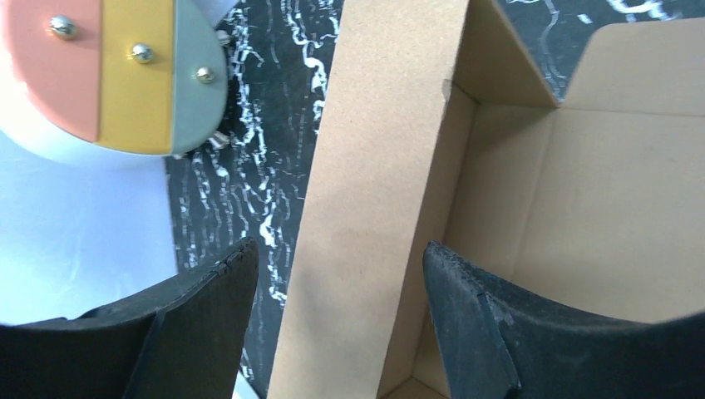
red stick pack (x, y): red stick pack not found
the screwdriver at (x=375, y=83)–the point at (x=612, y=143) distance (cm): screwdriver not found
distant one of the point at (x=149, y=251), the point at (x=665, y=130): point at (x=149, y=251)
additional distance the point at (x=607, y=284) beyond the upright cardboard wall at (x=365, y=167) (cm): 9.4
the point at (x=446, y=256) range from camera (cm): 12.0
